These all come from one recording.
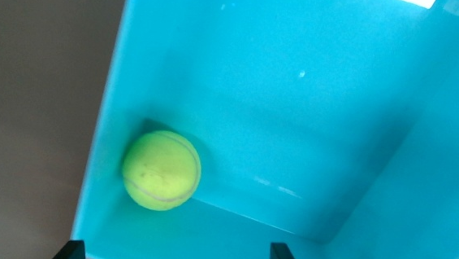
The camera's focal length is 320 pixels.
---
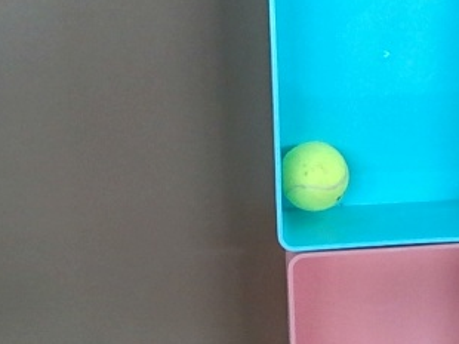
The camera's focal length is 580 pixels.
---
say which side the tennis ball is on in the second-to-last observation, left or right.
Left
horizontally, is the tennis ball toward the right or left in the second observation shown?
Right
